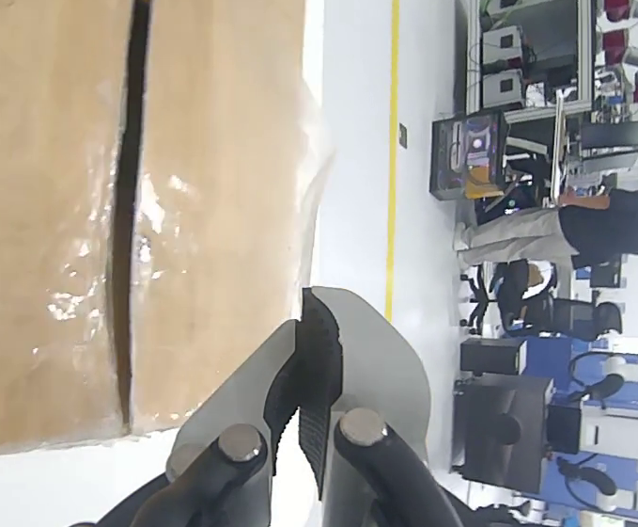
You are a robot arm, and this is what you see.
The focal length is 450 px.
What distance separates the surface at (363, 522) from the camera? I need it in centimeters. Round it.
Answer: Approximately 8 cm.
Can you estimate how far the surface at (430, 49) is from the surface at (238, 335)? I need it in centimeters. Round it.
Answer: approx 318 cm
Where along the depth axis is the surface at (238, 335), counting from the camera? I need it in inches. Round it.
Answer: It's roughly 10 in from the lens.
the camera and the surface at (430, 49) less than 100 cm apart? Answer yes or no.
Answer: No.
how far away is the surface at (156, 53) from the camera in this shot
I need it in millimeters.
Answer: 215 mm from the camera.
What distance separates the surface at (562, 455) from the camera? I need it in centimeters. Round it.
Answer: I'd say 335 cm.
